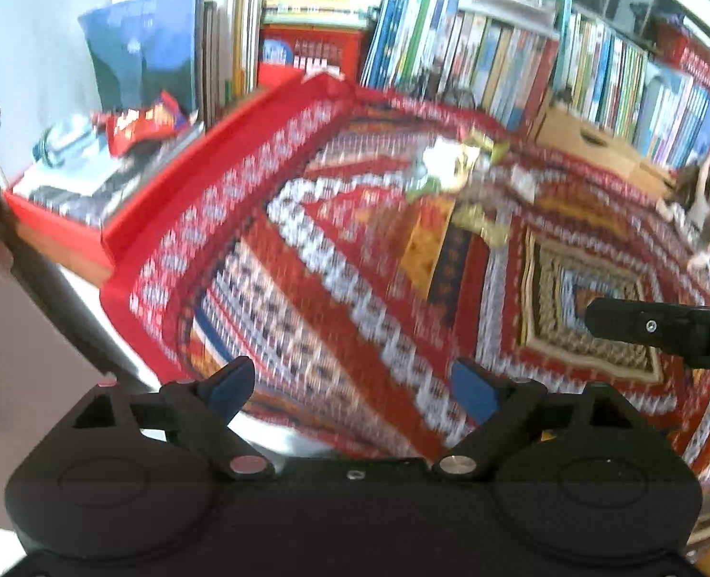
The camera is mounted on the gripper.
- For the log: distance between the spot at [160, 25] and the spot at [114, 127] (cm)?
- Straight-line distance, the spot at [160, 25] to the spot at [114, 127]: 15.8 cm.
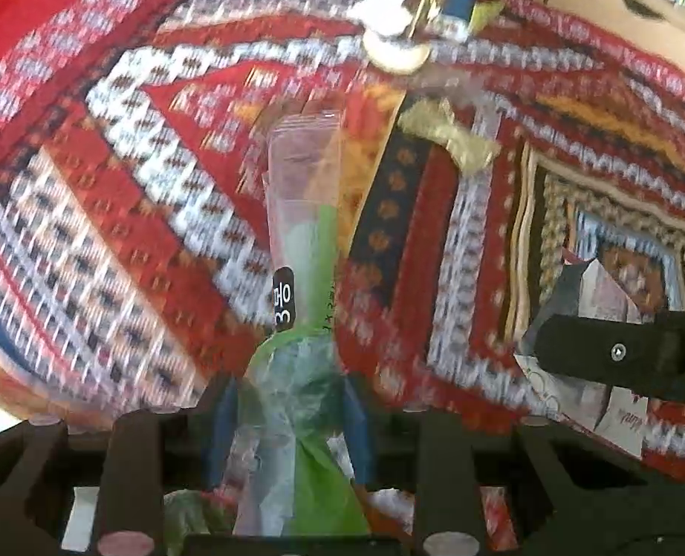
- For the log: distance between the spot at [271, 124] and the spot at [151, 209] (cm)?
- Straight-line distance, the spot at [271, 124] to the spot at [151, 209]: 10.8 cm.
